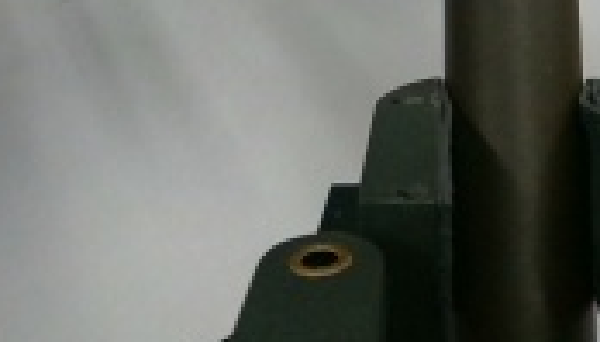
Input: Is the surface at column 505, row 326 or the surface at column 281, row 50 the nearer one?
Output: The surface at column 505, row 326
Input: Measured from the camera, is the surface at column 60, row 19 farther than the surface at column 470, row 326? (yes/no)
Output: Yes
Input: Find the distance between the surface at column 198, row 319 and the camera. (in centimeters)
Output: 21.3 centimeters
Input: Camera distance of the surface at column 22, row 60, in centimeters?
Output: 31.1 centimeters
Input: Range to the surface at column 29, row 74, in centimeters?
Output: 30.5 centimeters
